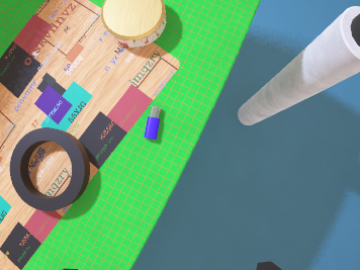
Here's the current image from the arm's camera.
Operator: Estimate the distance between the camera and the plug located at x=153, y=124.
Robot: Looks like 1.2 feet.
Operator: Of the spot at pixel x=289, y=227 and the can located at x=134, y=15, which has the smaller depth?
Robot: the can located at x=134, y=15
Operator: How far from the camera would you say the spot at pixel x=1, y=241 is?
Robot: That's 1.2 feet.
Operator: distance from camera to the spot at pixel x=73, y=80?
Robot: About 1.3 feet from the camera.
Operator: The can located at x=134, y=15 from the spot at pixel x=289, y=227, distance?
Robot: roughly 3.7 feet
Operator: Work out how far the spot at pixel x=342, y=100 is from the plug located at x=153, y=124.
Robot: Roughly 3.8 feet in a straight line.
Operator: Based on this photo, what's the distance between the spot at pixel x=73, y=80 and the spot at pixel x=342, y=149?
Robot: roughly 4.0 feet
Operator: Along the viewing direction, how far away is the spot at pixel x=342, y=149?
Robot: 4.0 feet.
